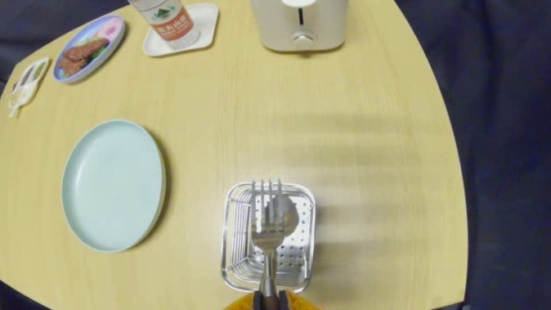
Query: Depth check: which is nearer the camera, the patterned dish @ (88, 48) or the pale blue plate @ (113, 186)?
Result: pale blue plate
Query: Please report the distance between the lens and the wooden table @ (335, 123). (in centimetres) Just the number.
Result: 32.7
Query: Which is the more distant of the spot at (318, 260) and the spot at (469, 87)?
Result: spot at (469, 87)
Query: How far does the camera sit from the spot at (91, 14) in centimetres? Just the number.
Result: 53.6
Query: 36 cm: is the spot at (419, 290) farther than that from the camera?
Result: No.
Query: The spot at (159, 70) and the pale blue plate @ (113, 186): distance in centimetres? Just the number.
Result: 22.7
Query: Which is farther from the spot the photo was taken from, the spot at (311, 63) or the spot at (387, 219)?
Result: spot at (311, 63)
